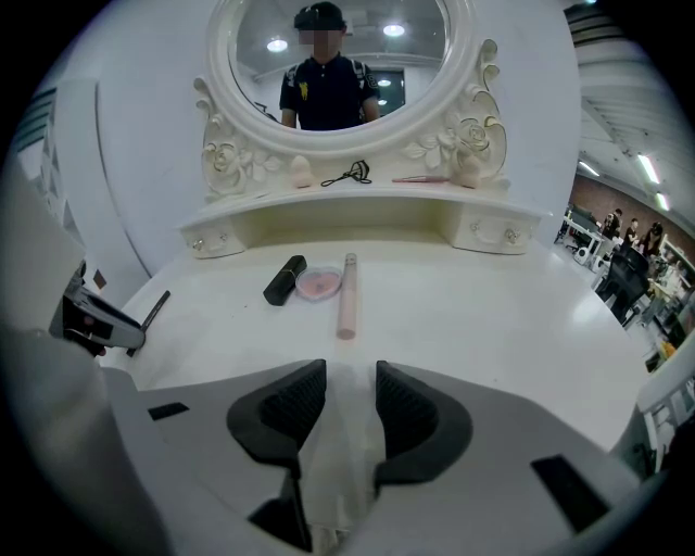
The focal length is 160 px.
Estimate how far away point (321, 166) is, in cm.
26.6
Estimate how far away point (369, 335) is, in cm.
13.5
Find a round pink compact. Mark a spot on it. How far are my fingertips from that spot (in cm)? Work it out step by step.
Where the fingertips would meet: at (339, 357), depth ≈ 10.7 cm
Round pink compact: at (317, 282), depth ≈ 18.5 cm
Ahead = object depth - fingertip depth = 18.5 - 10.7 = 7.8 cm
Right of the fingertips ≈ -2.9 cm
Down from the fingertips ≈ -4.9 cm
Straight-line distance = √(ahead² + right² + down²) = √(7.8² + (-2.9)² + (-4.9)²) = 9.7 cm
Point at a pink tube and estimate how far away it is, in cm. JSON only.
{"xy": [349, 293], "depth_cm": 16.2}
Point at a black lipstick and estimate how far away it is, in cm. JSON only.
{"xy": [285, 278], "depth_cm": 17.3}
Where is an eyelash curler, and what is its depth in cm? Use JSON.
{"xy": [349, 174], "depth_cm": 26.0}
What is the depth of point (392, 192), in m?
0.195
